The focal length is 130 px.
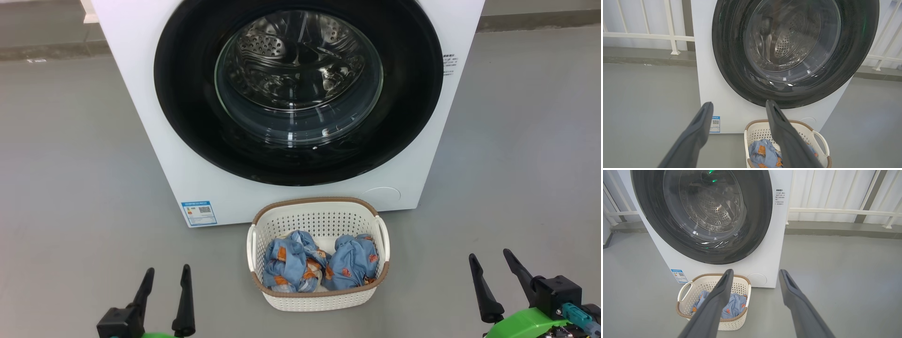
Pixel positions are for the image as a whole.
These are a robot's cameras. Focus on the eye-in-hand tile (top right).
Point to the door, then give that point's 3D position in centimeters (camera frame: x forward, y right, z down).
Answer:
(732, 68), at (41.1, -6.0, -4.8)

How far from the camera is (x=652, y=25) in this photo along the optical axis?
104.0 centimetres

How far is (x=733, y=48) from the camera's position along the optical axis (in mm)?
389

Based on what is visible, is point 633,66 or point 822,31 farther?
point 633,66

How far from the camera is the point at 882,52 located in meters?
1.474

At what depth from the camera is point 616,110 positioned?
2.095ft

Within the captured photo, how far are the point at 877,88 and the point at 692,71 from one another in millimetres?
1684

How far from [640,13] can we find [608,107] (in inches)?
30.37

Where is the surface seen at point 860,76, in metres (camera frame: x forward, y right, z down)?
(1.484, 1.156, -0.076)

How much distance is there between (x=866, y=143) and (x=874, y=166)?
0.418 ft

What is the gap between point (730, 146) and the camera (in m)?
0.575

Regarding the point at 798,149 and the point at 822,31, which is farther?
the point at 822,31

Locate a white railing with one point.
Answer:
(670, 21)

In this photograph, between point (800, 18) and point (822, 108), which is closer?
point (800, 18)

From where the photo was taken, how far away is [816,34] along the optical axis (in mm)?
448

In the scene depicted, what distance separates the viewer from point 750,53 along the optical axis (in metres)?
0.446

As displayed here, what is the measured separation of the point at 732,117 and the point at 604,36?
1373mm

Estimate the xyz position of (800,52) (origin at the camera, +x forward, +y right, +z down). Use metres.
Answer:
(0.486, 0.170, -0.110)

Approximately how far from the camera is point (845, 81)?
46.9cm
